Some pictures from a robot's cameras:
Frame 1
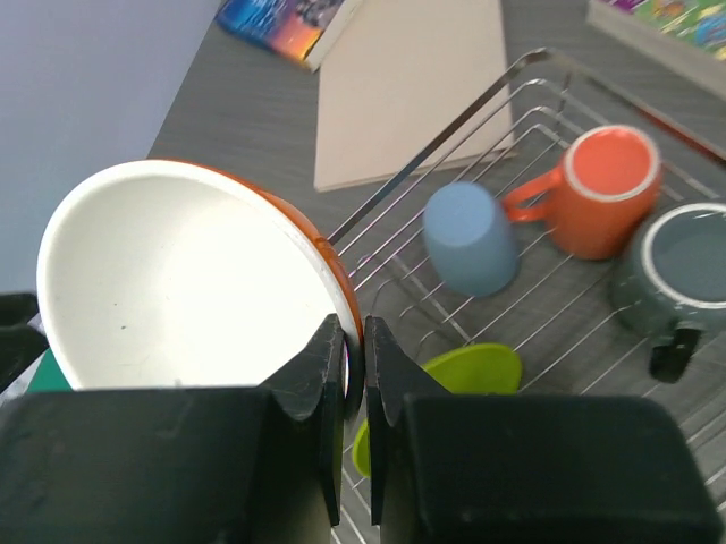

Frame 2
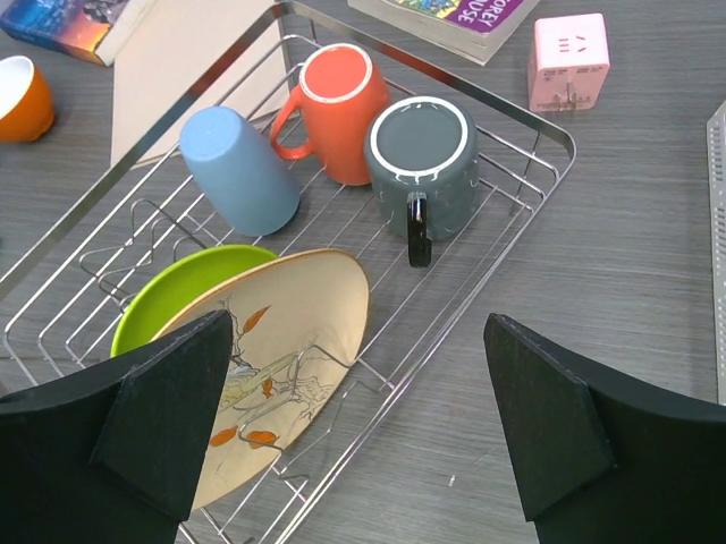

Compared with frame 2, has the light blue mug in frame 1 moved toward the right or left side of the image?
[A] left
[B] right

B

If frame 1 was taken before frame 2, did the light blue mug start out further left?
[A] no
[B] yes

A

